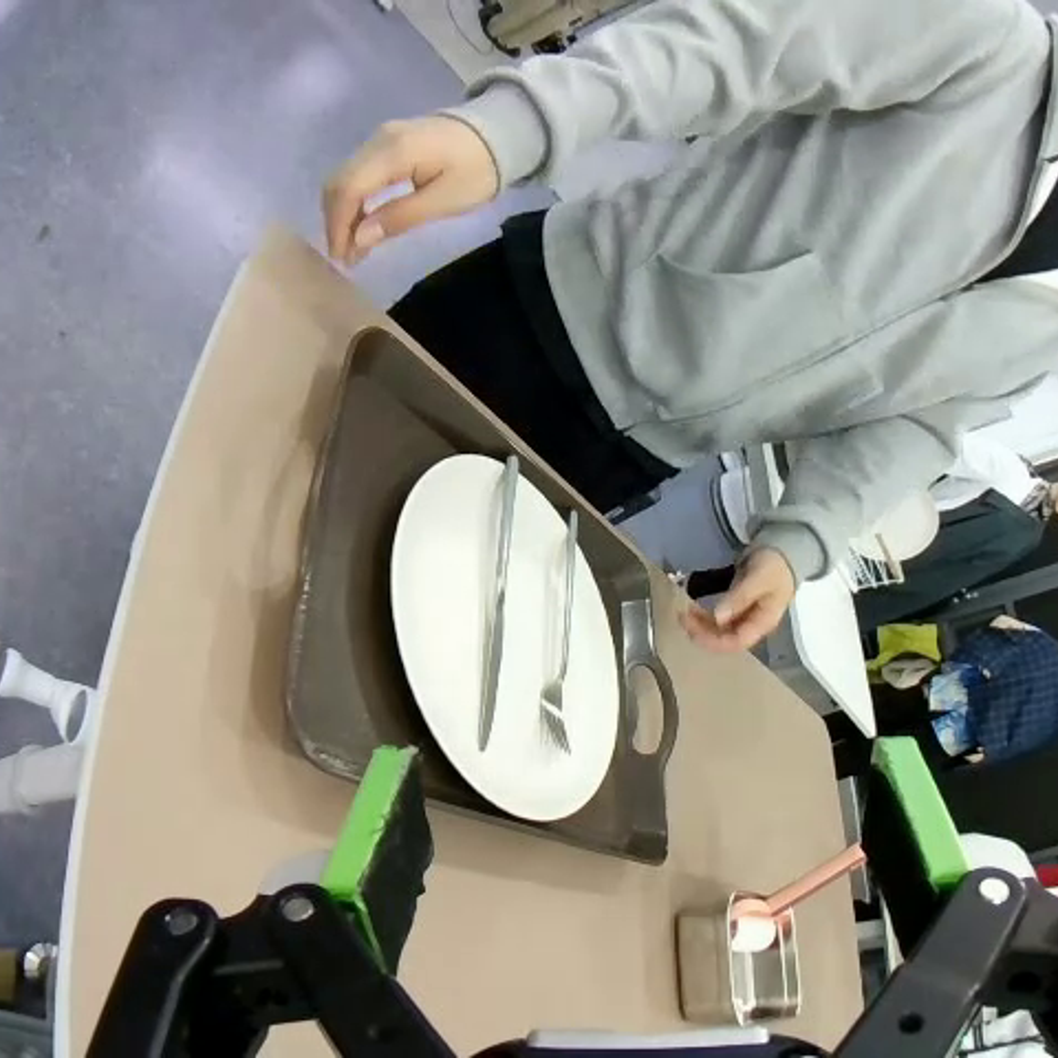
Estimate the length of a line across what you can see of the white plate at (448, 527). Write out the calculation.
True size ≈ 25.0 cm
Edge pixels: (459, 457), (550, 819)
Size in pixels = √((550 - 459)² + (819 - 457)²) = 373 px
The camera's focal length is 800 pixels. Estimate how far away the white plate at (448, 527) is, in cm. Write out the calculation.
Depth = focal length · true size / size in pixels = 800 · 25.0 / 373 = 53.6 cm
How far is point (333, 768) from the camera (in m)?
0.365
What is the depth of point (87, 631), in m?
1.002
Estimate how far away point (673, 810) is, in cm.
71.5
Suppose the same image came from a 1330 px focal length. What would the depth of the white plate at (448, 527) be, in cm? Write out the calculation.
Depth = focal length · true size / size in pixels = 1330 · 25.0 / 373 = 89.1 cm
